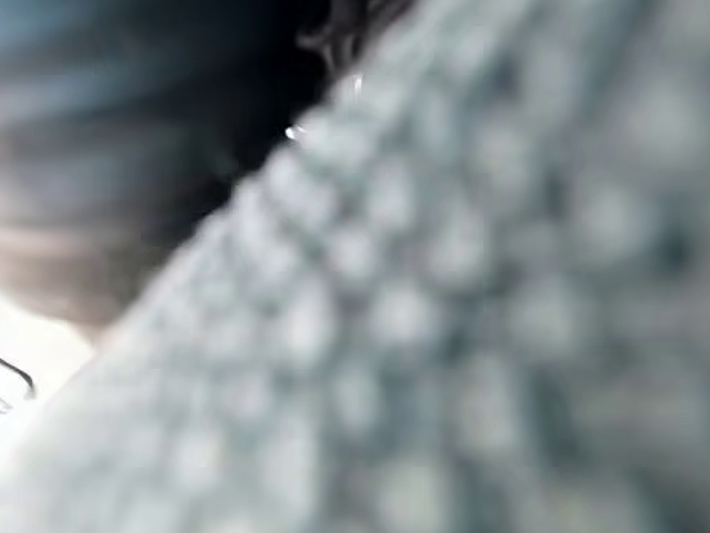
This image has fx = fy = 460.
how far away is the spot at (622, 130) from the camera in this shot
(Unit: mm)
Somewhere near 35 mm.
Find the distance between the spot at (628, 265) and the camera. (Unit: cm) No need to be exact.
The depth is 5 cm.
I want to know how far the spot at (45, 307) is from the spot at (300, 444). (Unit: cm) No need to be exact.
That's roughly 7 cm.
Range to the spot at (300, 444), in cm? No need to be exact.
Approximately 4 cm.
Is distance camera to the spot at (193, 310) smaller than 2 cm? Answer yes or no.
no
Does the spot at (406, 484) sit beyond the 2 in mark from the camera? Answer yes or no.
no
